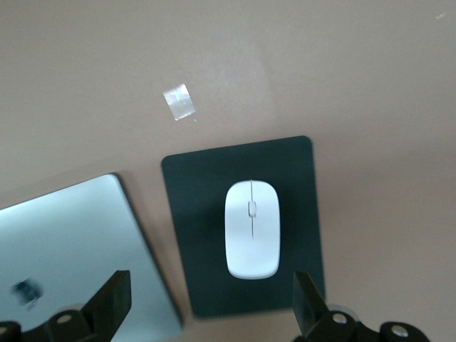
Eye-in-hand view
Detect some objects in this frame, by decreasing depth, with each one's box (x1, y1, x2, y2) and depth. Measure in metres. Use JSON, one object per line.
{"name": "silver laptop", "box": [0, 175, 182, 342], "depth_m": 0.307}
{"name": "white computer mouse", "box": [224, 180, 280, 280], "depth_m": 0.300}
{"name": "dark green mouse pad", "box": [162, 136, 325, 318], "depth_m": 0.300}
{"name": "clear tape piece", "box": [163, 84, 196, 120], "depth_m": 0.281}

